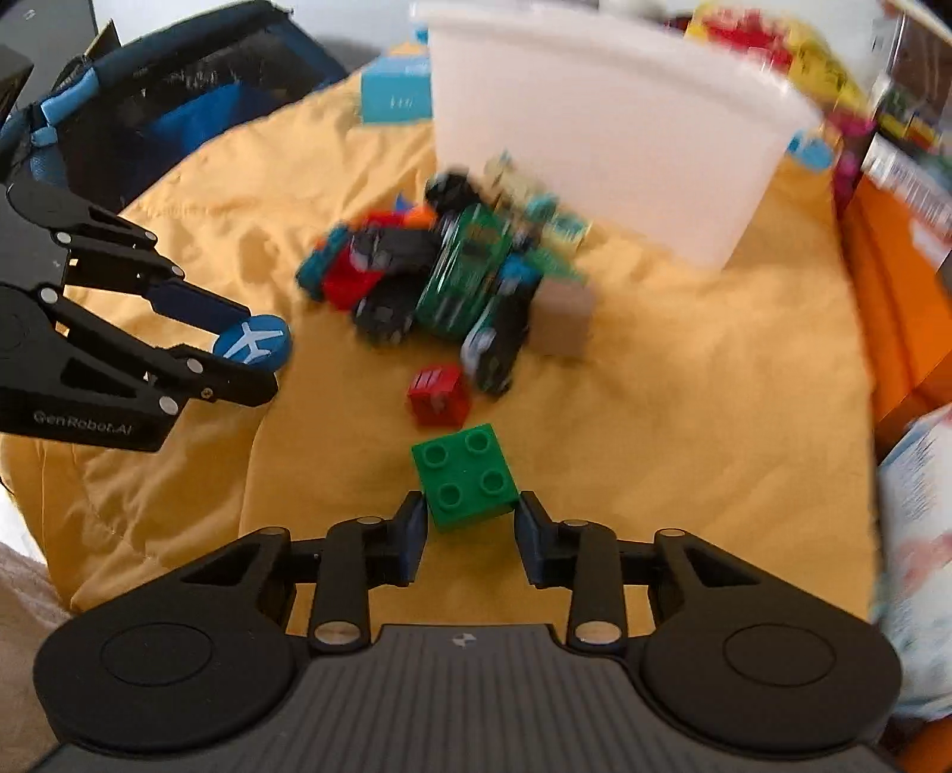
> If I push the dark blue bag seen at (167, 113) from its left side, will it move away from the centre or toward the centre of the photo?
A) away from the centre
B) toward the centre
B
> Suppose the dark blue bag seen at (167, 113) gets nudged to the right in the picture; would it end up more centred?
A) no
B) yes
B
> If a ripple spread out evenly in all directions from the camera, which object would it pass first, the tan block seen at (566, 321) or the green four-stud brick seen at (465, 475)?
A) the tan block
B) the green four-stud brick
B
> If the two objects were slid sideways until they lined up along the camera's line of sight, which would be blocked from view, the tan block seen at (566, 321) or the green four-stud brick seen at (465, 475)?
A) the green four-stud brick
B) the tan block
B
